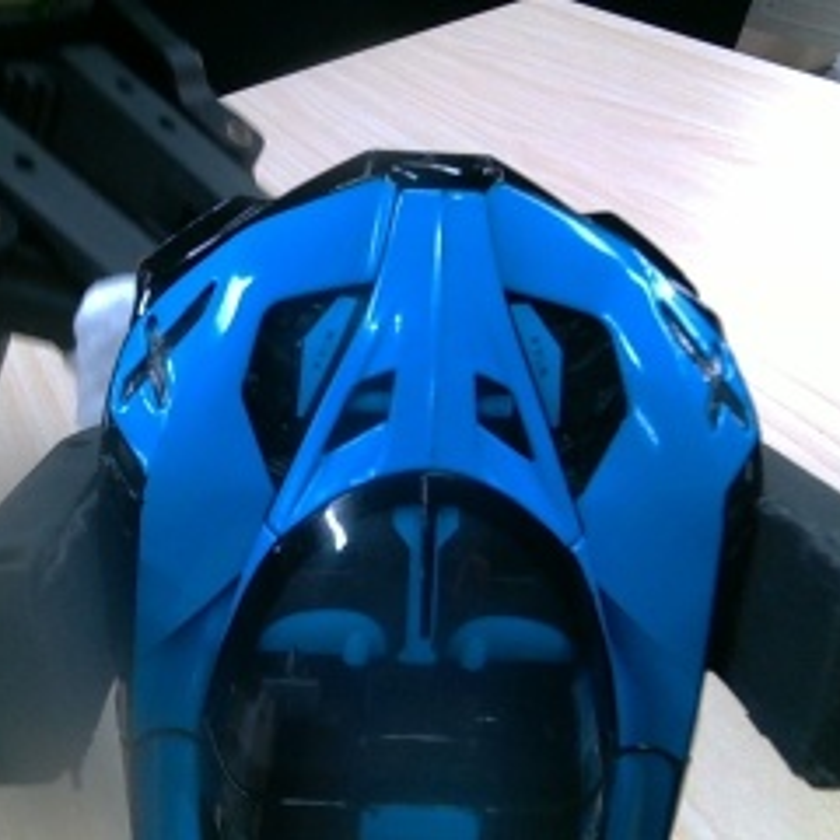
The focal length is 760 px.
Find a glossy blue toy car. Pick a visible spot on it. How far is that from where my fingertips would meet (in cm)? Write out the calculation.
Where the fingertips would meet: at (391, 463), depth ≈ 11.2 cm
Glossy blue toy car: at (432, 428), depth ≈ 6.7 cm
Ahead = object depth − fingertip depth = 6.7 − 11.2 = -4.5 cm
Right of the fingertips ≈ 0.0 cm
Down from the fingertips ≈ -0.6 cm
Total distance = √(ahead² + right² + down²) = √((-4.5)² + 0.0² + (-0.6)²) = 4.5 cm
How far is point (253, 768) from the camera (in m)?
0.073
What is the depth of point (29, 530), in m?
0.068
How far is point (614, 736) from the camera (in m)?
0.072
